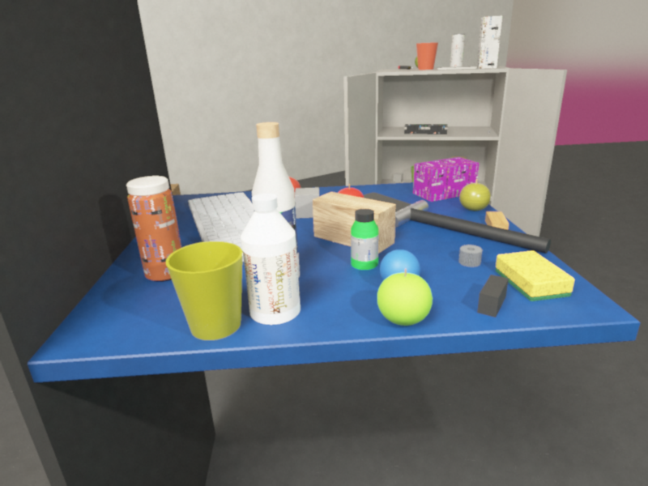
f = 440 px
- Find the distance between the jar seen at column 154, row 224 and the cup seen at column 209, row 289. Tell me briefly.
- Around 20.0 cm, point to point.
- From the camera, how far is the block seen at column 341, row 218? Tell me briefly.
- Roughly 77.3 cm from the viewpoint.
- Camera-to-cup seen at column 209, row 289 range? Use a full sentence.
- The cup seen at column 209, row 289 sits about 50.3 cm away.
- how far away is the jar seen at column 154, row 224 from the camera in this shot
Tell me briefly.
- Close to 64.4 cm.
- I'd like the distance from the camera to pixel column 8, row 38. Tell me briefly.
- 51.5 cm.
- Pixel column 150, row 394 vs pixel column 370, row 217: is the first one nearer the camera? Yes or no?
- No
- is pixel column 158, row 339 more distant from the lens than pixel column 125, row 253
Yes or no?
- No
